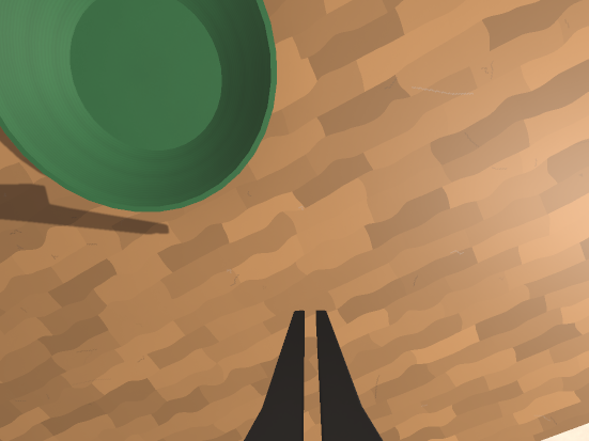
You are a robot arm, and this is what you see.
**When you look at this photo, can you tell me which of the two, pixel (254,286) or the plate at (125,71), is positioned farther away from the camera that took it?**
pixel (254,286)

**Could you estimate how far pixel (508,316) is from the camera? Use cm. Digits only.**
20.5

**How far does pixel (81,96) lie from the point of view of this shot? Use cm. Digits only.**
16.8

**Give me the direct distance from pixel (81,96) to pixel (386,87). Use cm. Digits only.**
17.3

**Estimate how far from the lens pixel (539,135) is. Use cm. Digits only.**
16.8

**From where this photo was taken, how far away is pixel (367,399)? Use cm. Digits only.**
23.0

